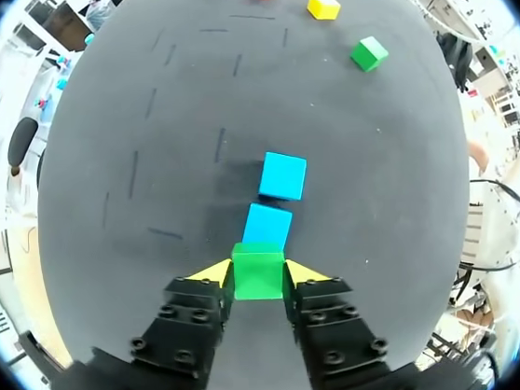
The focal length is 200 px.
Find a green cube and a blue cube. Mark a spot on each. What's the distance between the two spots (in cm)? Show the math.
Green cube: pixel (370, 52), depth ≈ 14.9 cm
Blue cube: pixel (282, 176), depth ≈ 13.7 cm
Gap across the image ≈ 17.4 cm
Depth gap = 14.9 - 13.7 = 1.2 cm
Straight-line distance = √(gap across the image² + depth gap²) = √(17.4² + 1.2²) = 17.4 cm
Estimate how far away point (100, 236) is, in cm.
15.8
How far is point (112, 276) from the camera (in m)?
0.156
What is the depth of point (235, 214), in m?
0.165
